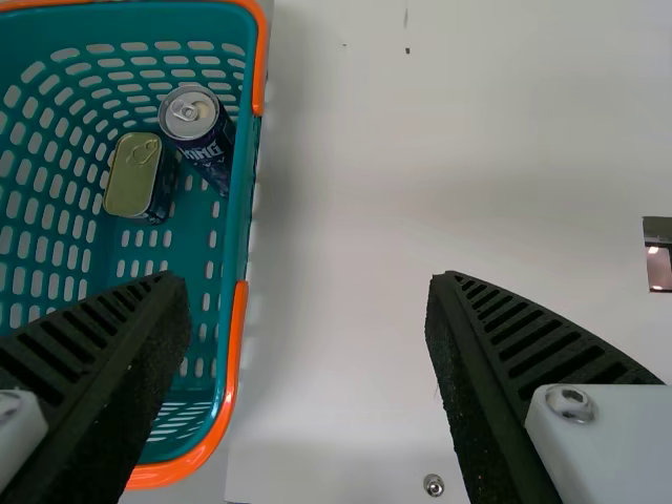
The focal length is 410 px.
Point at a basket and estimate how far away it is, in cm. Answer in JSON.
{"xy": [85, 83], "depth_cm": 42.9}
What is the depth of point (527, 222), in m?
0.329
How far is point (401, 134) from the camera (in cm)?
35.3
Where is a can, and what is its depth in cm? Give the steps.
Pixel: (194, 120)
Edge pixels: (184, 156), (231, 119)
Apparent span = sqrt((231 - 184)**2 + (156 - 119)**2) = 60 px
Physical span ~ 5.4 cm
Distance from the camera = focal length * physical span / apparent span = 410 * 5.4 / 60 = 36.9 cm
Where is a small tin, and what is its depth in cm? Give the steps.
Pixel: (143, 172)
Edge pixels: (133, 219), (152, 134)
Apparent span = sqrt((152 - 133)**2 + (219 - 134)**2) = 87 px
Physical span ~ 10.2 cm
Distance from the camera = focal length * physical span / apparent span = 410 * 10.2 / 87 = 48.1 cm
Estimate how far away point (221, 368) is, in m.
0.253
